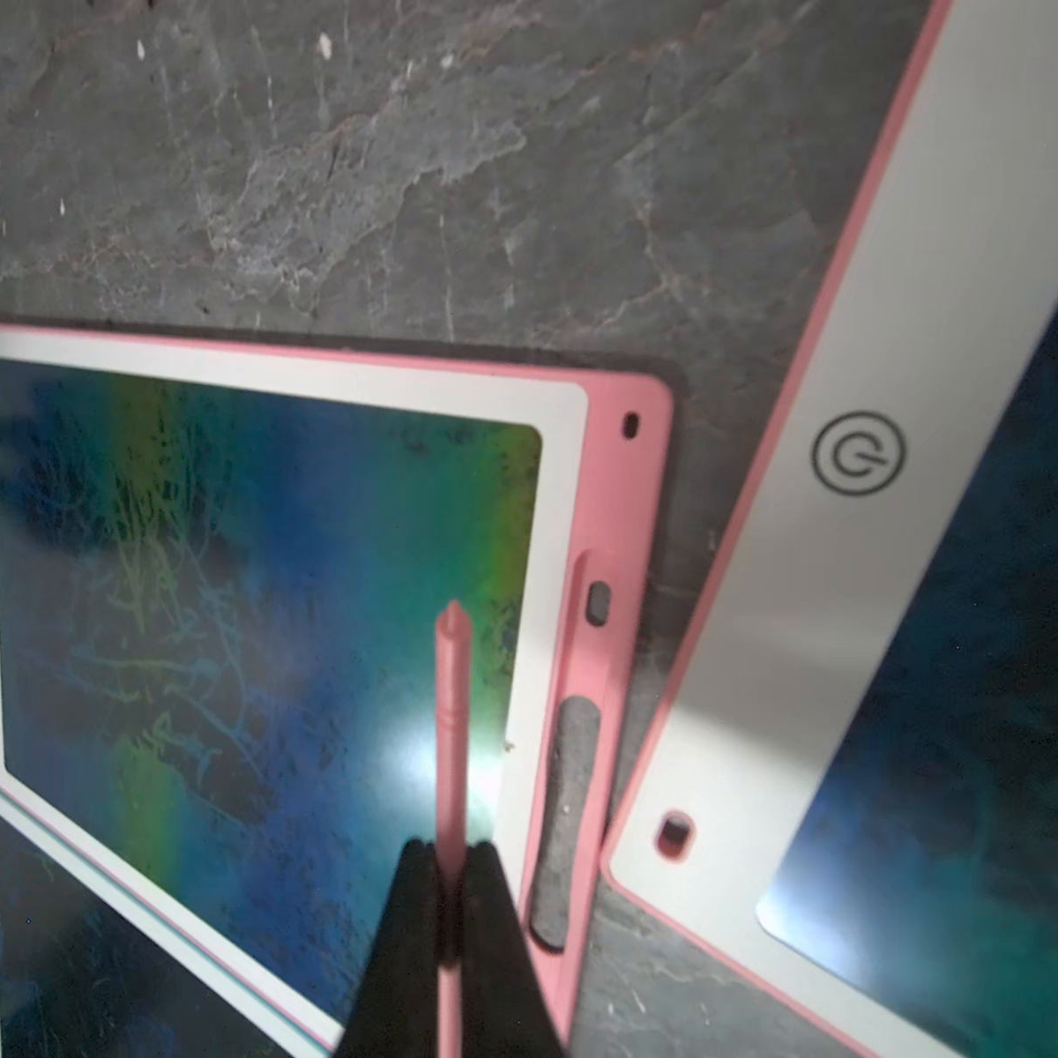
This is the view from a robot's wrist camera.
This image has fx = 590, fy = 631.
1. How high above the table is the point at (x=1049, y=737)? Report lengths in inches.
about 0.0 inches
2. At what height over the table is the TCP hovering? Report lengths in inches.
about 1.6 inches
